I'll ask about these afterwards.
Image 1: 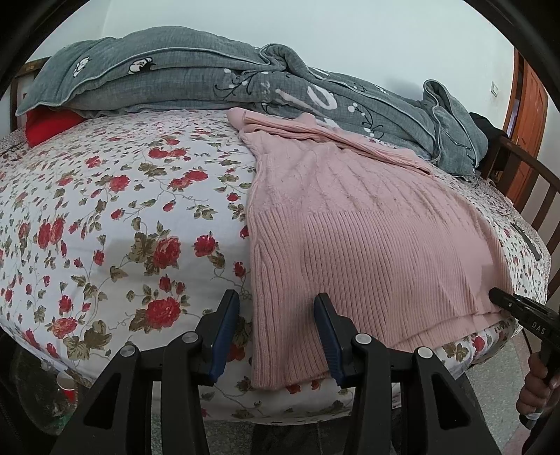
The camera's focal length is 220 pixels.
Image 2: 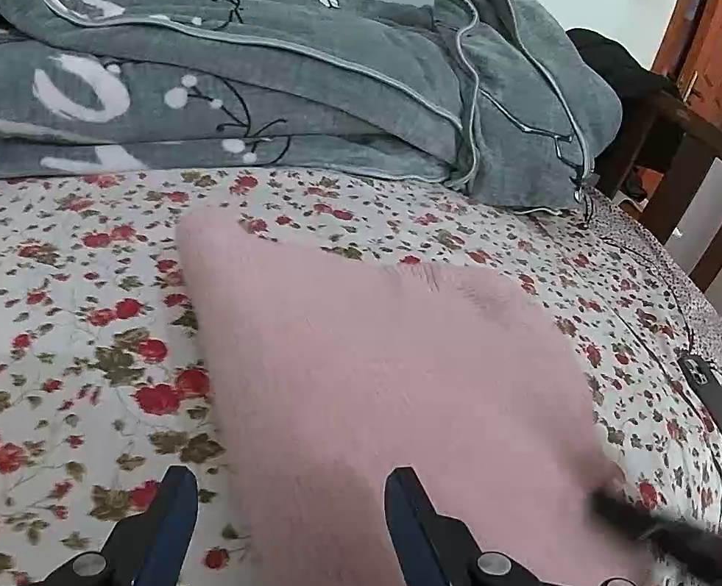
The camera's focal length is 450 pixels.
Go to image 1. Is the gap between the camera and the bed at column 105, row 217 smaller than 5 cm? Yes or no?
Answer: no
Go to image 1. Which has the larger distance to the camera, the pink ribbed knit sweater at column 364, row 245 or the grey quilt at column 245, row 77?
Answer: grey quilt
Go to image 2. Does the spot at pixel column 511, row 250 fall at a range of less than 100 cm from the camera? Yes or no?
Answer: yes
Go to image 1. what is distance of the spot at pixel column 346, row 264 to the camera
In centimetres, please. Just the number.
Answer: 12.5
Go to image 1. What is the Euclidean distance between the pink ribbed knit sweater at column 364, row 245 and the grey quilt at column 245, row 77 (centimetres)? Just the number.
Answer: 55.7
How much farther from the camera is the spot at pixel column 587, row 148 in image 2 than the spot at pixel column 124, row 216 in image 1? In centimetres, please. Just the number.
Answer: 48.4
